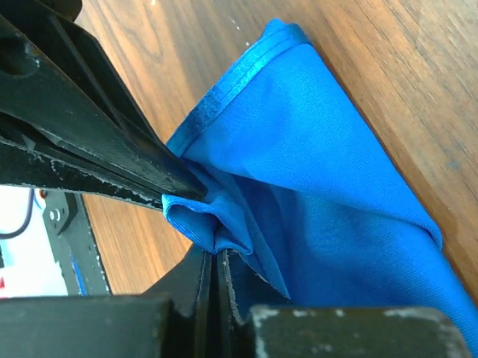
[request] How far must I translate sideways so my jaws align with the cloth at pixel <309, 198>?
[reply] 35 mm right
